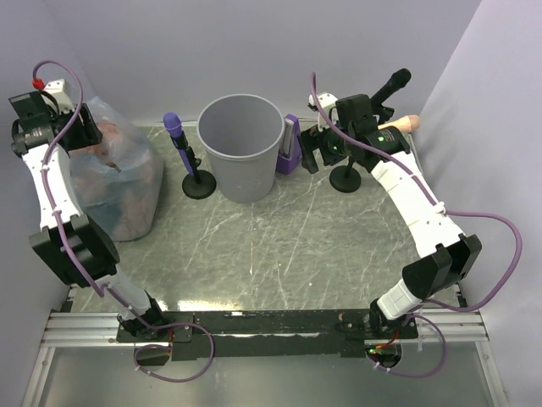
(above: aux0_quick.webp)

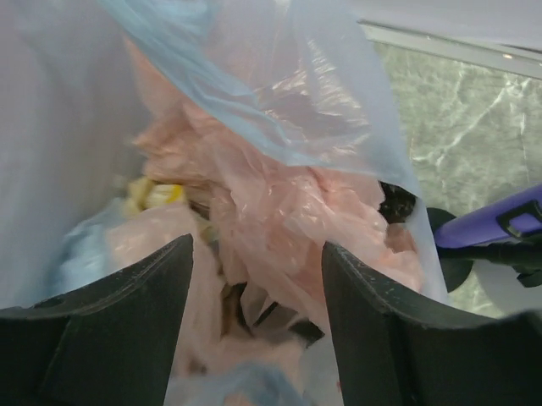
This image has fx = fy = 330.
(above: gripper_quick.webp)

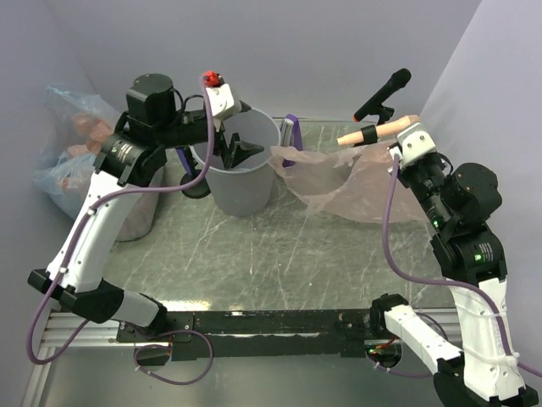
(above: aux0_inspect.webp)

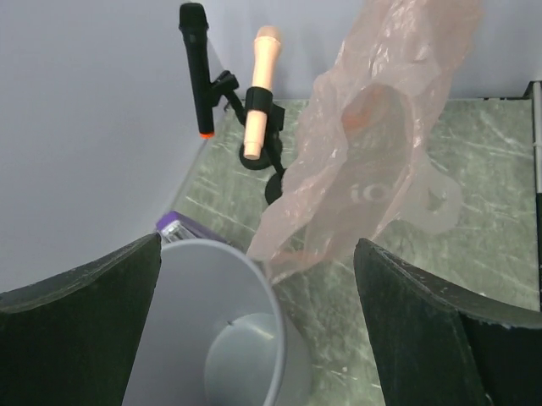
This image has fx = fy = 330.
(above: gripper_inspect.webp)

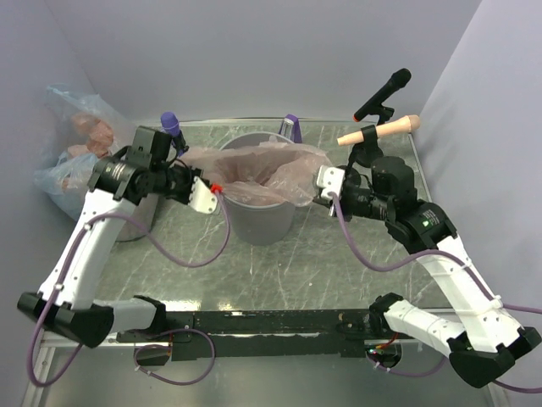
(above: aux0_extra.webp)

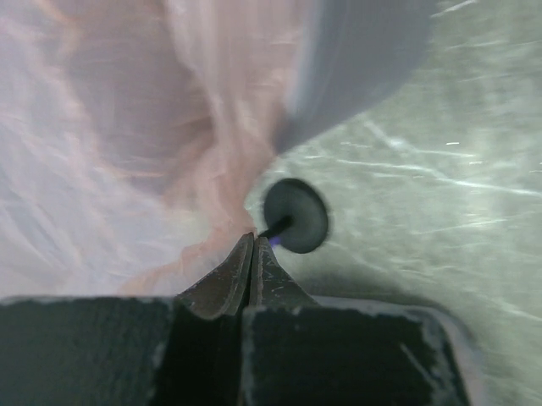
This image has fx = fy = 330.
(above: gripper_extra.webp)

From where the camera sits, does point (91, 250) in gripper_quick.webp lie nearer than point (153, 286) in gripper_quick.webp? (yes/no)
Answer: No.
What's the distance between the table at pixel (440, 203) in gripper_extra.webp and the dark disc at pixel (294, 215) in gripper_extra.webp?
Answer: It comes to 19.0 centimetres.
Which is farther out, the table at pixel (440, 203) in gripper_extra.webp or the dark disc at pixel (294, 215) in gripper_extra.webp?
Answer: The dark disc is further away.
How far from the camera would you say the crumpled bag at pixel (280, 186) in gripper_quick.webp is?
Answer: Estimated at 15.6 centimetres.
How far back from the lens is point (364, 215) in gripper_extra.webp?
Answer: Close to 43.1 centimetres.
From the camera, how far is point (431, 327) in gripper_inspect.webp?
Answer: Maybe 7.9 centimetres.
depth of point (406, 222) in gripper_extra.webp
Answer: The depth is 40.0 centimetres.
